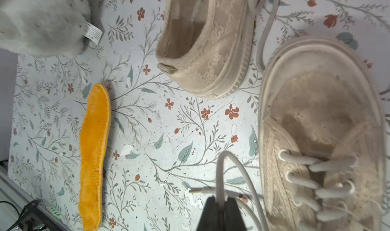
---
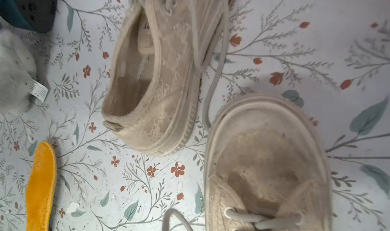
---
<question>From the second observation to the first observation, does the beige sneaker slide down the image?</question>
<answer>no</answer>
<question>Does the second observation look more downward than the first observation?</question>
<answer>no</answer>
